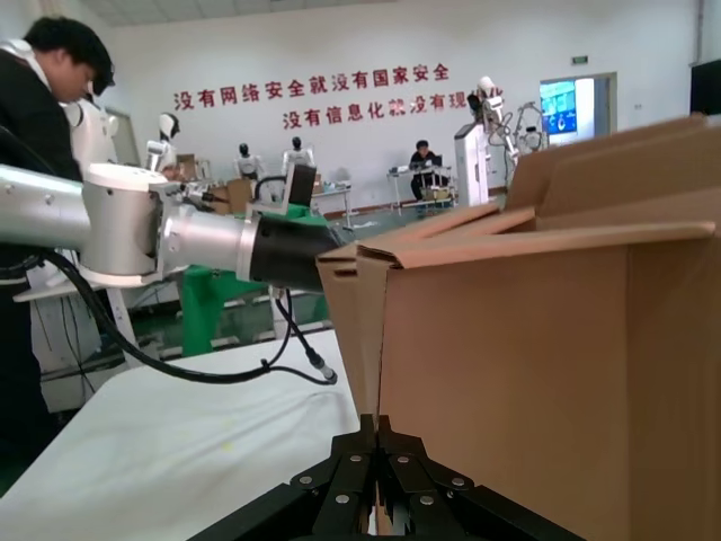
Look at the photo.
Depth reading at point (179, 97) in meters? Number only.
4.2

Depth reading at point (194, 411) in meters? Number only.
0.6

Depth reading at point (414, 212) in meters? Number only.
4.4

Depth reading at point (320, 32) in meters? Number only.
4.2

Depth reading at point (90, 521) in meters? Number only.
0.4

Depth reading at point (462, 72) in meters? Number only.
4.4

